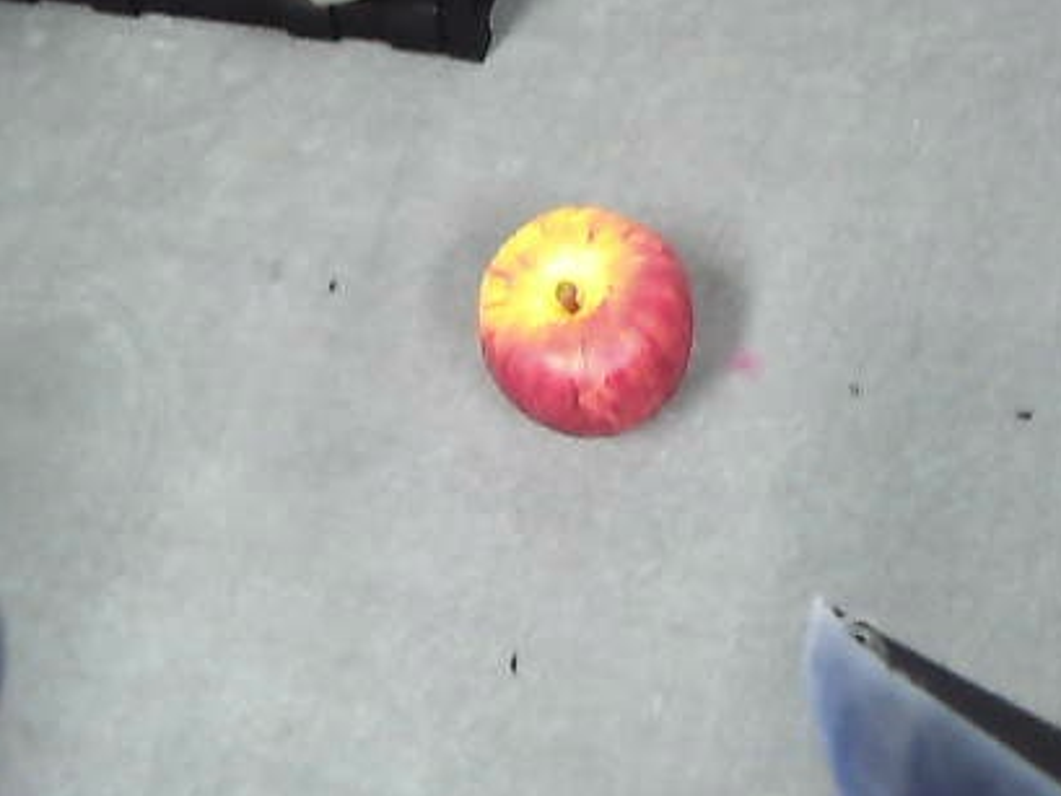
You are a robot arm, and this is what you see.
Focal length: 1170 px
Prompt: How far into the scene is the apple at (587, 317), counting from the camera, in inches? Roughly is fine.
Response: 14 in

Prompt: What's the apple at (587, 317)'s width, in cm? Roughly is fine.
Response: 7 cm

